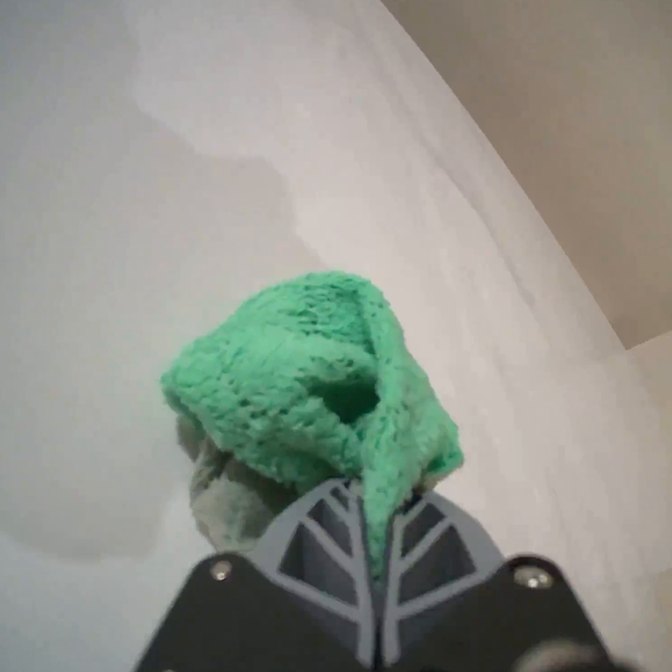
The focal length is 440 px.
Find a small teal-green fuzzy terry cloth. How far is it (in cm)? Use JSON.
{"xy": [307, 379], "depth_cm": 10.2}
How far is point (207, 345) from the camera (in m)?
0.11
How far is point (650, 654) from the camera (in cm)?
31.0
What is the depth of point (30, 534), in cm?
8.0
